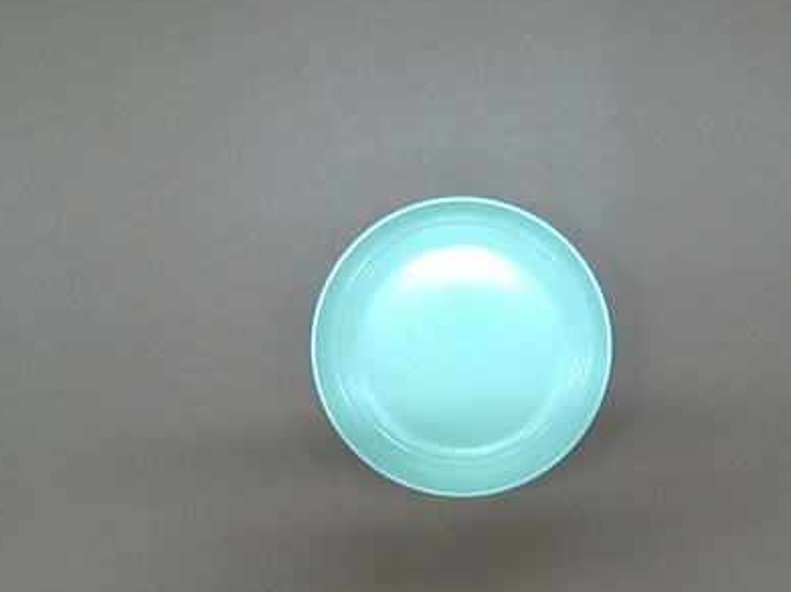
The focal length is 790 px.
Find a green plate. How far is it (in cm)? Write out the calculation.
Pixel: (460, 348)
Edges: (310, 348), (611, 348)
Apparent size = 611 - 310 = 301 px
Physical size ≈ 19.8 cm
Depth = focal length × physical size / apparent size = 790 × 19.8 / 301 = 52.0 cm
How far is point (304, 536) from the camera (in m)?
0.558
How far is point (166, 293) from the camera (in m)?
0.531
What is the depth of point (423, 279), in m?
0.527
